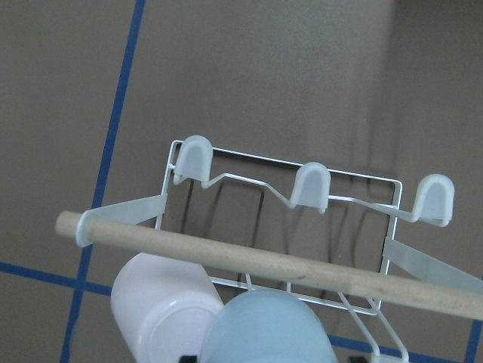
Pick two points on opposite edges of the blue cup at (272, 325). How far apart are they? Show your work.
Real size: about 5.3 cm
Edges: (212, 325), (321, 325)
Apparent size = 321 - 212 = 109 px
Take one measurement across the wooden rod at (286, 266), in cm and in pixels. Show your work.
Real size: about 1.3 cm
Edges: (284, 281), (289, 256)
Apparent size = sqrt((289 - 284)^2 + (281 - 256)^2) = 25 px
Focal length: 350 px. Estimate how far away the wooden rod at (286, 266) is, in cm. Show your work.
Distance = focal length * real size / apparent size = 350 * 1.3 / 25 = 18.2 cm
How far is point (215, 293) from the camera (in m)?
0.223
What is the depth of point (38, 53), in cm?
36.1
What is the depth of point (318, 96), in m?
0.350
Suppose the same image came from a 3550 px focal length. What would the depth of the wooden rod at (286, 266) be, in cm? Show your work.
Distance = focal length * real size / apparent size = 3550 * 1.3 / 25 = 184.6 cm
